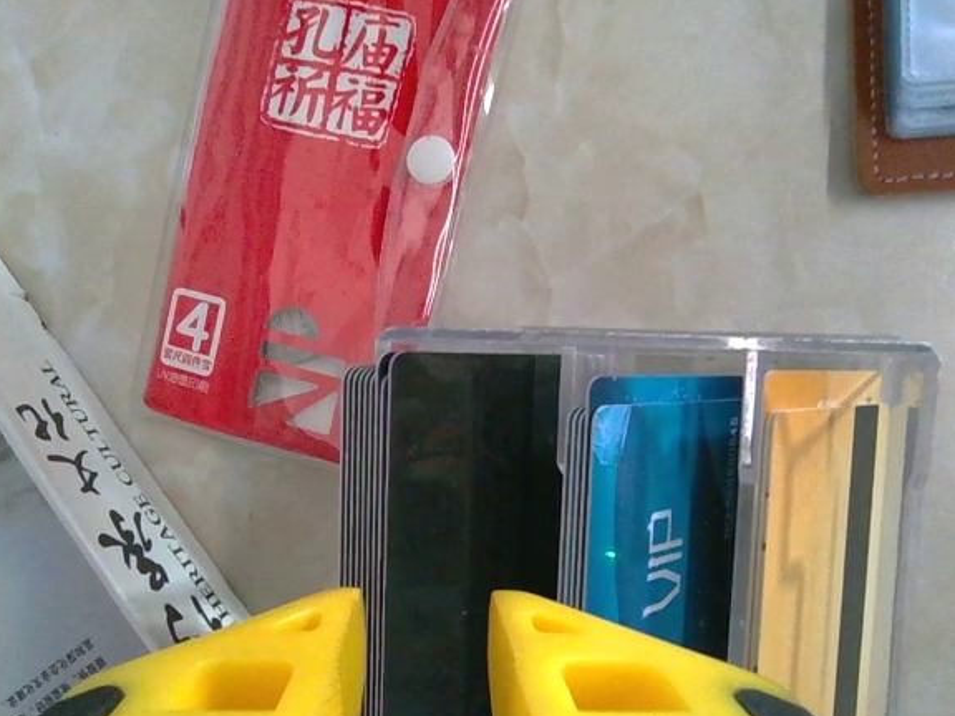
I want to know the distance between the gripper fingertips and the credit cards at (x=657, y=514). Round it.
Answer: ~2 inches
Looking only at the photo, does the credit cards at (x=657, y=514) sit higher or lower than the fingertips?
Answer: higher
